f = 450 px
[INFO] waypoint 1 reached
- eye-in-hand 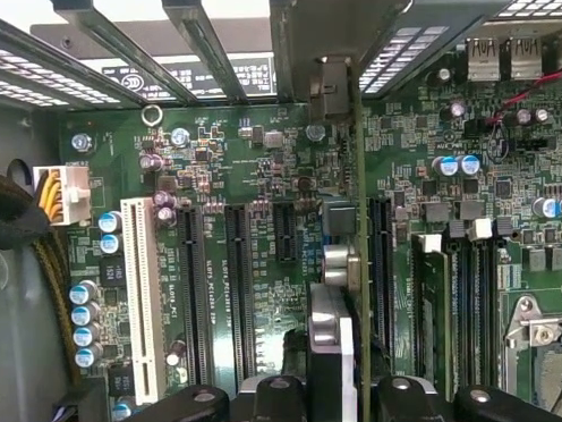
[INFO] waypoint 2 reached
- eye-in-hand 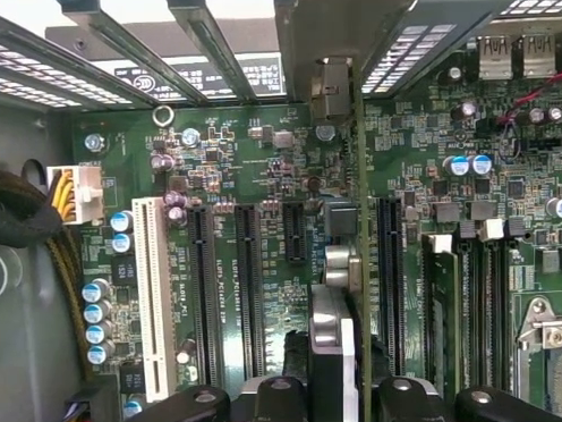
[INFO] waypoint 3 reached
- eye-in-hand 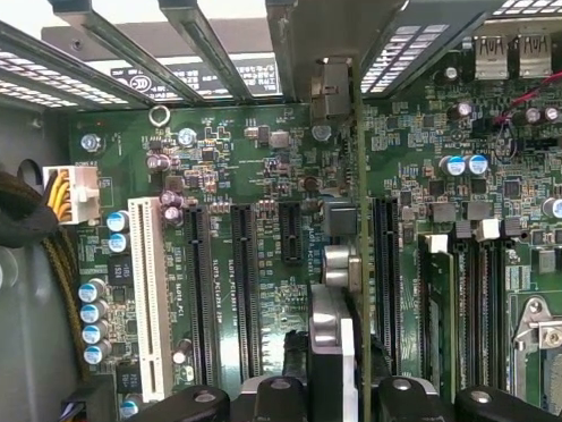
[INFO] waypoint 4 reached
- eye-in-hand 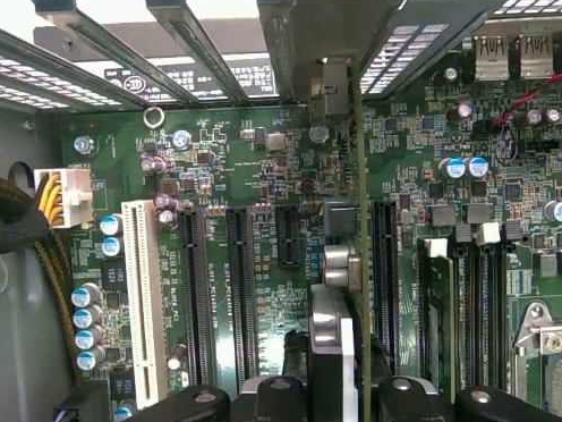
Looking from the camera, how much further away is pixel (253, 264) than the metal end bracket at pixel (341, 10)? 10 cm farther.
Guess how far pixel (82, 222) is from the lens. 19 cm or so.
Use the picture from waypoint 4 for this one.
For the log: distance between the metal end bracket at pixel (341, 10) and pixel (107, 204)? It's about 14 cm.
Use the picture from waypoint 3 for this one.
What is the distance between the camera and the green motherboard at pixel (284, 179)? That's 20 cm.
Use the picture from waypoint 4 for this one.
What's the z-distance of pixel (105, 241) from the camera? 19 cm.
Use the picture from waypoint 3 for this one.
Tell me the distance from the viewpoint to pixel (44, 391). I'd say 18 cm.
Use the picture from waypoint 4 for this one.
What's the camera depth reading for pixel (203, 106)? Pixel (203, 106) sits about 19 cm away.
